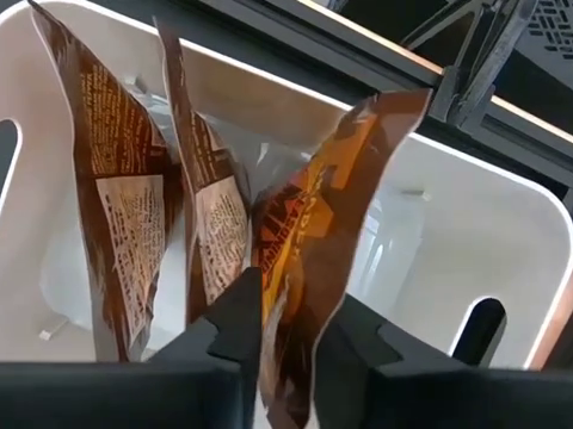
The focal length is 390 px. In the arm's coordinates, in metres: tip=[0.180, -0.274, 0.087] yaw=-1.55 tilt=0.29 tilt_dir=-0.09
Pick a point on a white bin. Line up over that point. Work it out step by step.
White bin: pixel (497, 249)
Going straight down, the gripper lands at: (261, 241)
Offset right in the image: about 0.090 m
Offset up in the image: about 0.003 m
Image right, in the arm's axes = (cos(yaw), sin(yaw)) = (cos(-1.55), sin(-1.55)) = (0.021, -1.000)
Image up, in the arm's axes = (-sin(yaw), cos(yaw)) = (1.000, 0.021)
Move = offset right * image right + offset up * image up = 0.090 * (0.021, -1.000) + 0.003 * (1.000, 0.021) = (0.005, -0.090) m
New position = tip + move = (0.180, -0.274) + (0.005, -0.090) = (0.185, -0.364) m
Distance to move = sqrt(0.005^2 + (-0.090)^2) = 0.090 m
Already lined up (within 0.02 m)? 0.090 >= 0.02, so no
